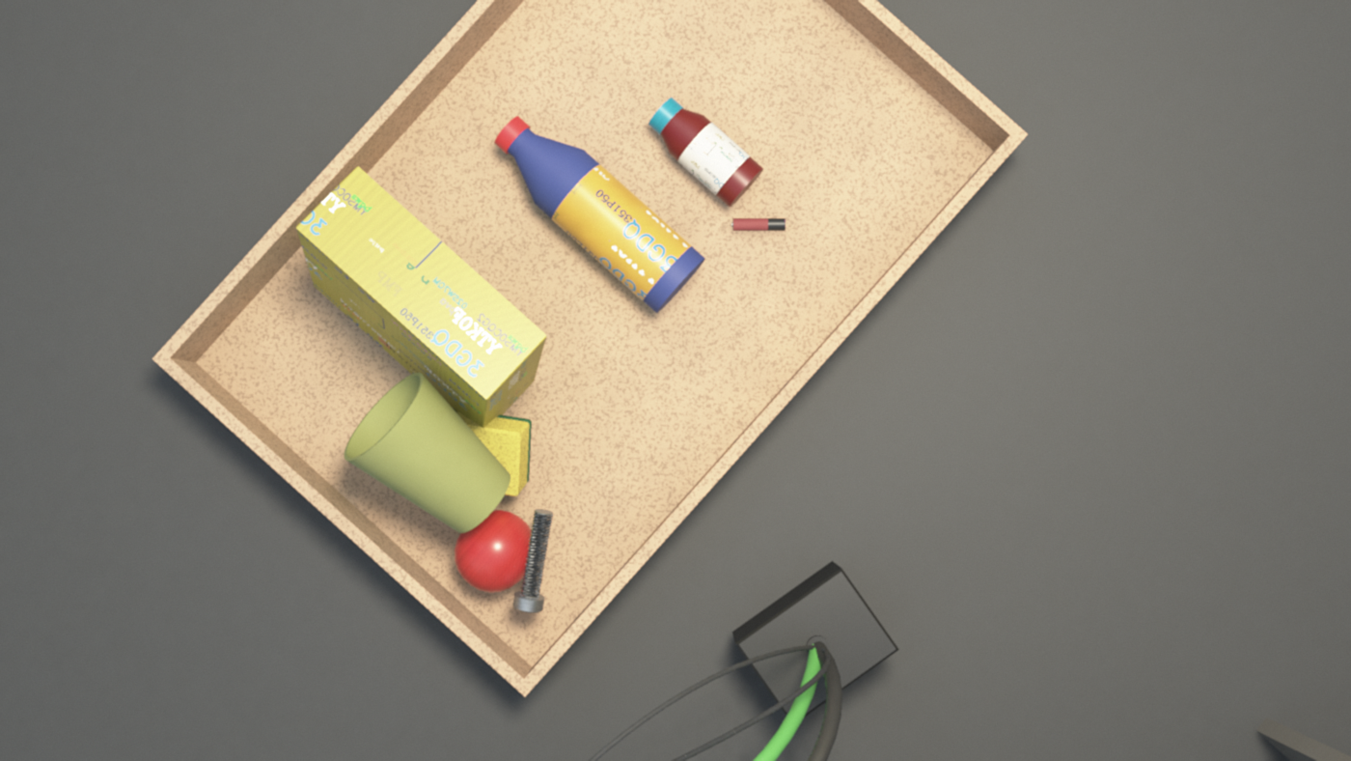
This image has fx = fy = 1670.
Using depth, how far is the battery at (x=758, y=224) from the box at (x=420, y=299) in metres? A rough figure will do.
0.3 metres
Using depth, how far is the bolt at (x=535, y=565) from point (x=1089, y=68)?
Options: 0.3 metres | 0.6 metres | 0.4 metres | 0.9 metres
0.6 metres
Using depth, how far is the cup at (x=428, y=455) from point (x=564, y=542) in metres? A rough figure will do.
0.2 metres
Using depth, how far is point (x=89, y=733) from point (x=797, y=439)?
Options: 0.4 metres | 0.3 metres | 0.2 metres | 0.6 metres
0.6 metres
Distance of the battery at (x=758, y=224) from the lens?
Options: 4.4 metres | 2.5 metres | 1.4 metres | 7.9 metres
1.4 metres
